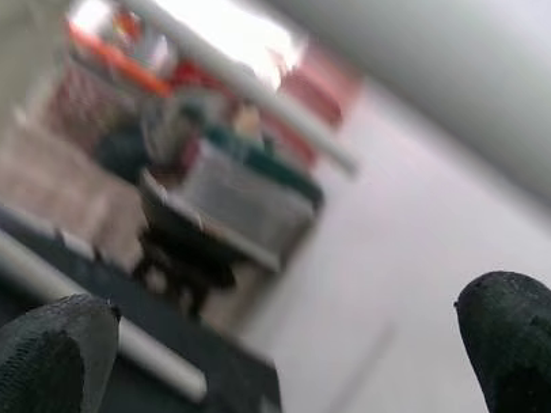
Relative to the camera, the surface at column 312, row 322 sits at a depth of 791 millimeters.
From the look of it, the surface at column 80, row 356 is 79 millimeters from the camera.
The straight-line distance between the surface at column 327, row 148 and the surface at column 291, row 224 is 454 millimeters.
The estimated depth of the surface at column 493, row 349 from the camera is 86 millimeters.
Straight-line distance, the surface at column 388, row 334 to the surface at column 312, row 322: 228 millimeters.
From the camera's viewpoint, the farther of the surface at column 327, row 148 and the surface at column 211, row 144 is the surface at column 211, row 144.
From the look of it, the surface at column 291, row 224 is 1136 millimeters from the camera.
